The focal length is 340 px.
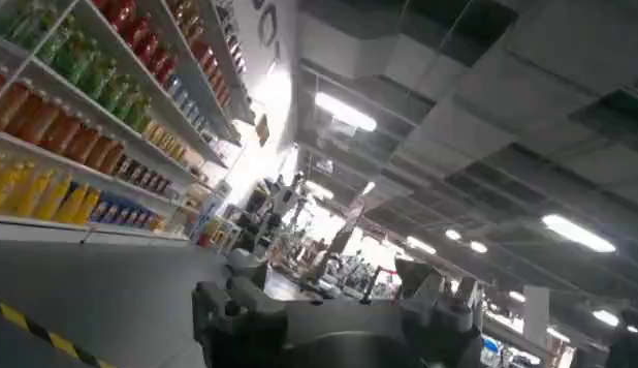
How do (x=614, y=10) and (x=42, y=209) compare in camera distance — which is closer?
(x=42, y=209)

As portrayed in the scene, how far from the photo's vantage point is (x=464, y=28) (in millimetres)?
4538

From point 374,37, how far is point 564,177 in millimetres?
4070

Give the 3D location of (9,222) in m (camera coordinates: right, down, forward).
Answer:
(-1.350, 0.169, 1.472)

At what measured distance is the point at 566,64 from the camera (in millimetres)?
3161

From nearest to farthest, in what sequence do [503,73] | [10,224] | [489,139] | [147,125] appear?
1. [10,224]
2. [147,125]
3. [503,73]
4. [489,139]

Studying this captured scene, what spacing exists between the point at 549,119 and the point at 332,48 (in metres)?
3.491

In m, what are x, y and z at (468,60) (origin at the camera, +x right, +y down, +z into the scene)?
(2.092, -1.727, 4.790)

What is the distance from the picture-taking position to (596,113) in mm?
4218

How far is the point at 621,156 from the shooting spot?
14.725ft

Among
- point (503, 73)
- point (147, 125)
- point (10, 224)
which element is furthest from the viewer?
point (503, 73)

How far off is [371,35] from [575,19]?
112.53 inches

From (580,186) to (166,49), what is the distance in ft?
21.308

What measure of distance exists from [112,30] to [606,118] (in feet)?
17.028

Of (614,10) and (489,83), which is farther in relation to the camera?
(489,83)

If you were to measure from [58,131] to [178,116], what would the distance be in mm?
1121

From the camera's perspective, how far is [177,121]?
9.149ft

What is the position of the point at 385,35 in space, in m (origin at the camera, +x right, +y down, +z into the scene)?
(0.989, -2.198, 5.091)

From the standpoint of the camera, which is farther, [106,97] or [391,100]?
[391,100]

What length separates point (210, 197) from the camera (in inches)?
184.53

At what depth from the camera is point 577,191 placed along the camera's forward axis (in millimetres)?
5776

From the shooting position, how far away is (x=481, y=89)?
14.219 feet

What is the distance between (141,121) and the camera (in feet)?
7.307
